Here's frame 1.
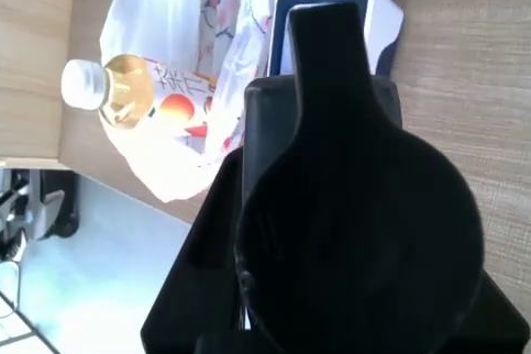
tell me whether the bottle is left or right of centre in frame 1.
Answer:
Left
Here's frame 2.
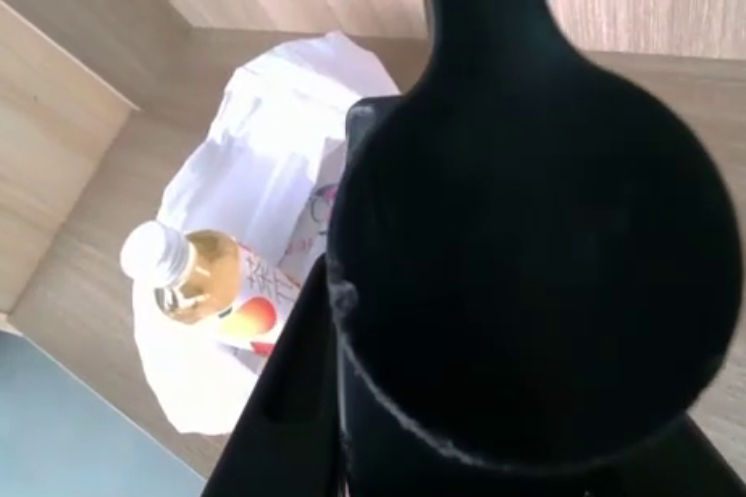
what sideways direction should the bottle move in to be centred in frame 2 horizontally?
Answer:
Right
